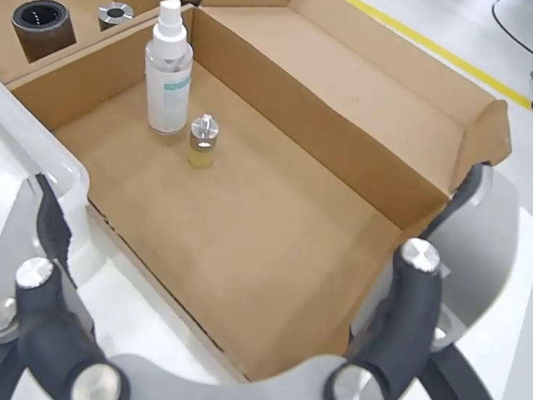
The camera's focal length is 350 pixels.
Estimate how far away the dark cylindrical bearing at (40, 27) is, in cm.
31.2
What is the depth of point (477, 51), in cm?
172.2
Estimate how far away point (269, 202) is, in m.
0.34
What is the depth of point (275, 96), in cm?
37.2
